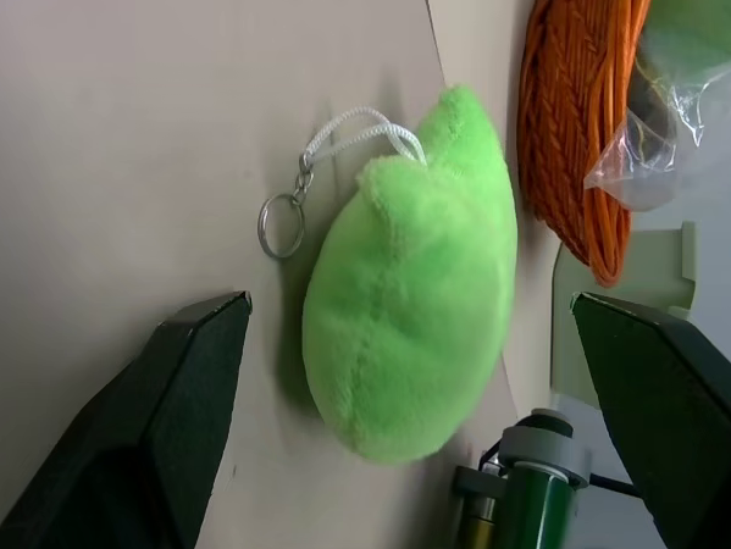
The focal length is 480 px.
(1) Seen from the camera, which is farther off, point column 311, row 295 or point column 21, row 162?
1) point column 21, row 162
2) point column 311, row 295
Solution: 2)
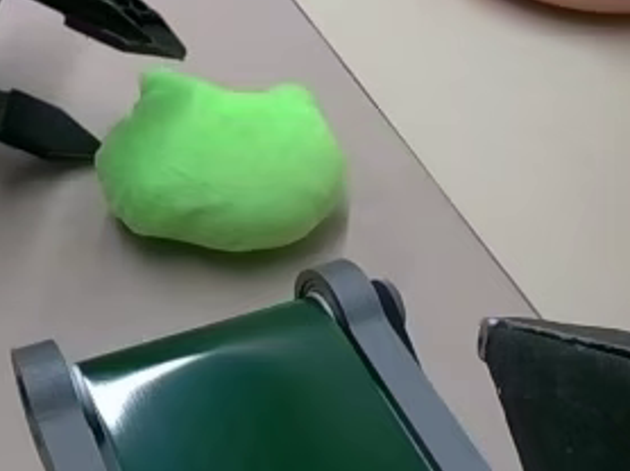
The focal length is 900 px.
(2) Seen from the camera, which is farther off, point column 166, row 431 or point column 343, row 182?
1) point column 343, row 182
2) point column 166, row 431
Solution: 1)
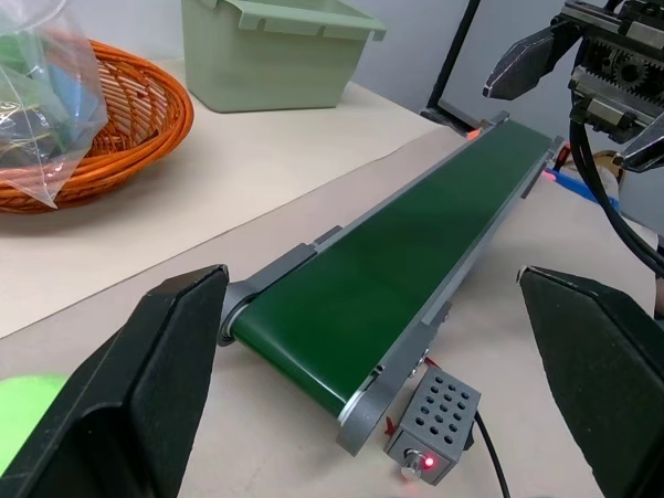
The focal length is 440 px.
(3) Seen from the camera, which is farther off, point column 77, row 295 or point column 261, row 445?
1) point column 77, row 295
2) point column 261, row 445
Solution: 1)
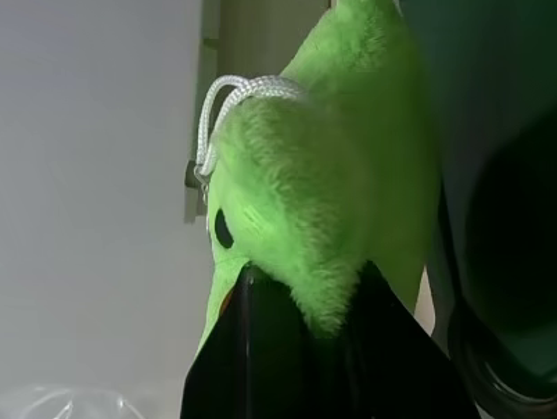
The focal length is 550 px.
(4) Seen from the camera, which is farther off, point column 527, row 366 or point column 330, row 144?
1) point column 527, row 366
2) point column 330, row 144
Solution: 1)
